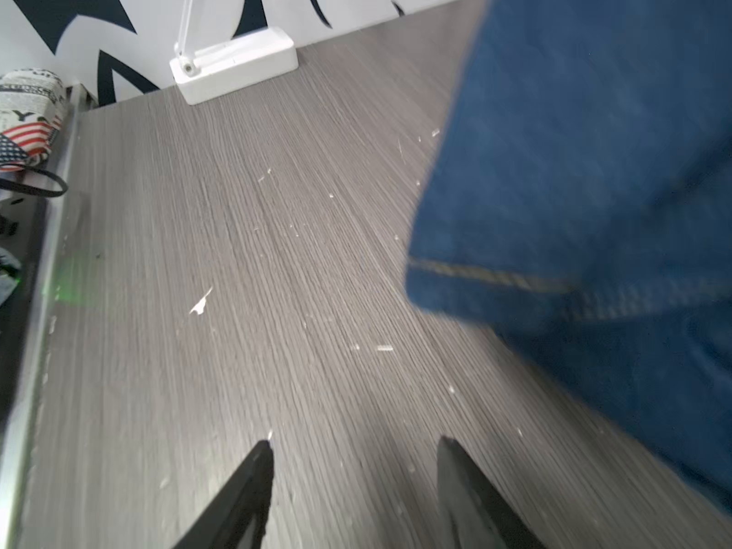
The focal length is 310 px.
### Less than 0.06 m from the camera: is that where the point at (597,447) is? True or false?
False.

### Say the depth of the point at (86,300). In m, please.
0.217 m.

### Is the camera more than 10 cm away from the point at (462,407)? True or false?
True.

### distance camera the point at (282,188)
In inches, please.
10.4 in.

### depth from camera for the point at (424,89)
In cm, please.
33.2 cm.

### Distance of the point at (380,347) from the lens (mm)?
181 mm.

